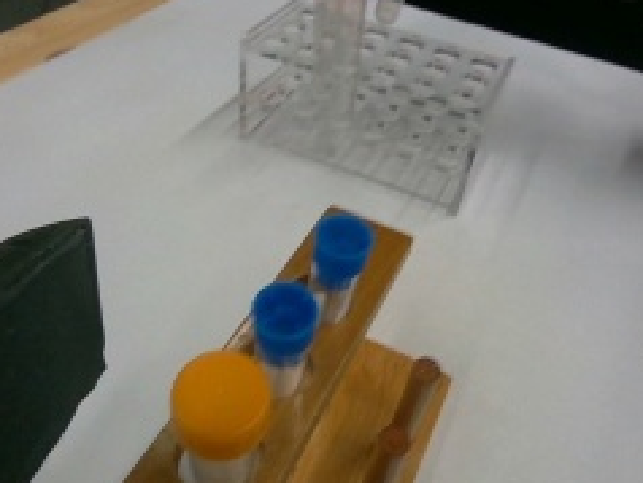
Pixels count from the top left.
object width the blue cap near (287, 308) (mm): 15
range to the blue cap near (287, 308) (mm): 144
the wooden rack-the orange-capped tube near (222, 392) closer to camera: orange-capped tube
